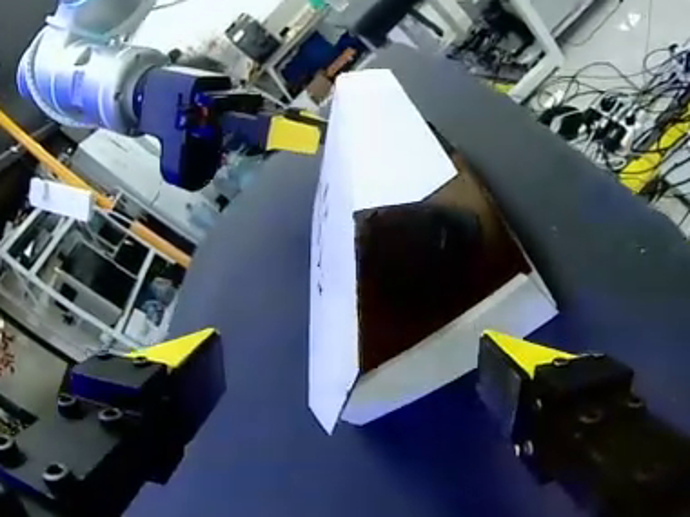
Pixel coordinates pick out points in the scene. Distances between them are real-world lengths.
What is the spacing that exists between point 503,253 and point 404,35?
1306 millimetres

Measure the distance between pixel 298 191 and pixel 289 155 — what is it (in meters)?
0.180

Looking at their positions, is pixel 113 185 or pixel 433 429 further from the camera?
pixel 113 185

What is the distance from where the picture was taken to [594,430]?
0.202 ft

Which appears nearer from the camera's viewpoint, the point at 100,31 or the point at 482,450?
the point at 482,450

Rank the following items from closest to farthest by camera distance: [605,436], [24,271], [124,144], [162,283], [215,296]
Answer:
1. [605,436]
2. [215,296]
3. [24,271]
4. [162,283]
5. [124,144]

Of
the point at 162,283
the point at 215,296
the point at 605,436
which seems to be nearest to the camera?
the point at 605,436

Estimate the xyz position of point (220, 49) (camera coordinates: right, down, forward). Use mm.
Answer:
(-1604, -2583, 4142)

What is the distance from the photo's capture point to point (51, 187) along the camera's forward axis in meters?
0.913

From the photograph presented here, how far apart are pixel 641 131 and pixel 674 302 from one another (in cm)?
112.8

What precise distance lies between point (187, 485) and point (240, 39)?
4453 millimetres

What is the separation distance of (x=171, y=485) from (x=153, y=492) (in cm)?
5.9

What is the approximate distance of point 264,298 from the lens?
0.430 meters

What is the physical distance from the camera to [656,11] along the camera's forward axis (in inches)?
37.80

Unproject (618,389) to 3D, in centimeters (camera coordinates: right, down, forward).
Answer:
(6.4, 3.4, 7.1)

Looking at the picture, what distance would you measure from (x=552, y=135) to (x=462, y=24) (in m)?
2.239

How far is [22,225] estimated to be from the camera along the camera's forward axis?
2315mm

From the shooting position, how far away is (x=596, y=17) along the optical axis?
1.250 metres

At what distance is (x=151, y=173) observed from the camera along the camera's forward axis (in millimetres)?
4021

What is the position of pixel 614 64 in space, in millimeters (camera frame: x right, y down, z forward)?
(1066, -715, 1083)

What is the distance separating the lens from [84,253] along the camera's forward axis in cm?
283.2

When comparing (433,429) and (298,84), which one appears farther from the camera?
(298,84)

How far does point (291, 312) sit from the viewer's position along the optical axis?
368 mm
